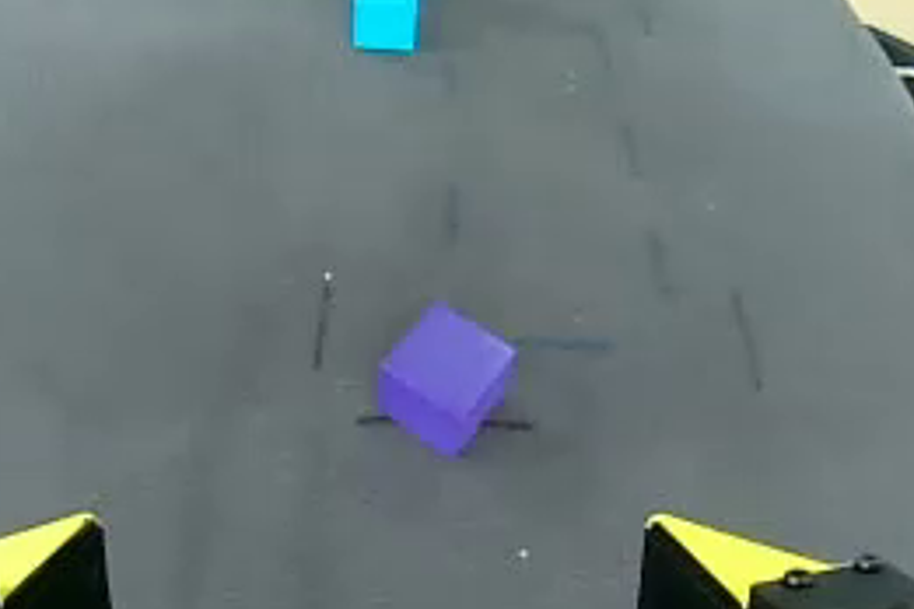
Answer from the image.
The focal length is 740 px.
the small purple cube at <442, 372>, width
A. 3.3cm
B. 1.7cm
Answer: A
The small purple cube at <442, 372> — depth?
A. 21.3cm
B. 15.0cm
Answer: A
